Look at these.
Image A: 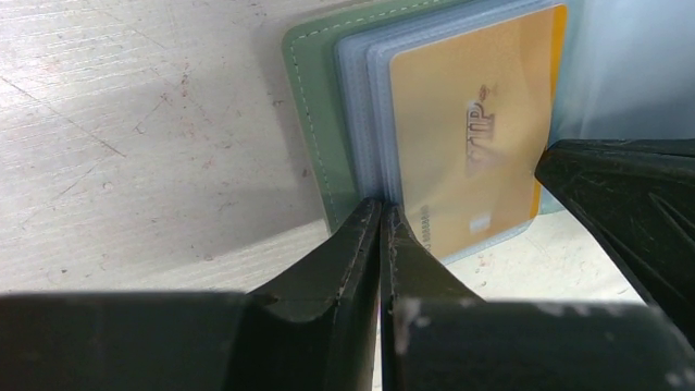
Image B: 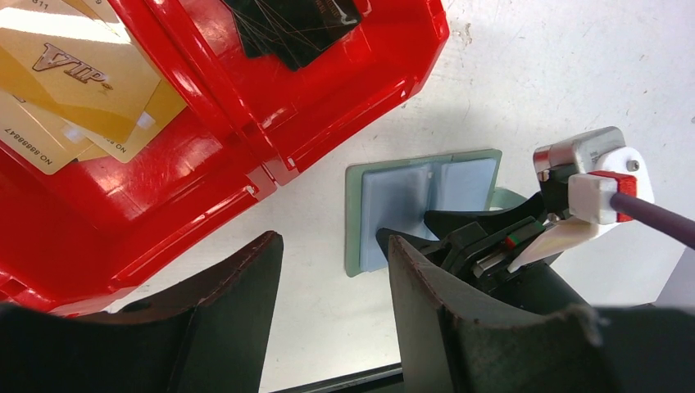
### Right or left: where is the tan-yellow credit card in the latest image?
left

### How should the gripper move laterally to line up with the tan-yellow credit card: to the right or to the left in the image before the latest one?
right

